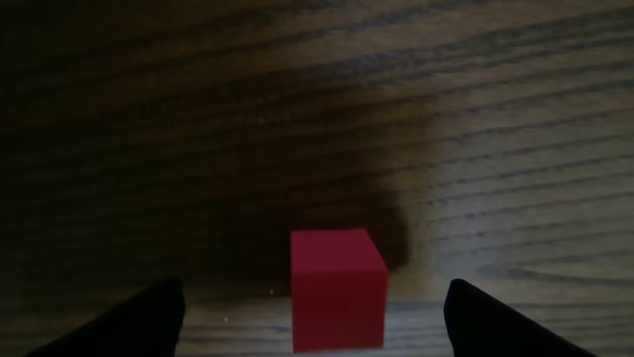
**Horizontal and vertical move so the jaws point at the red cube near x=338, y=291? A rough figure will do.**
Right 1 cm / up 1 cm.

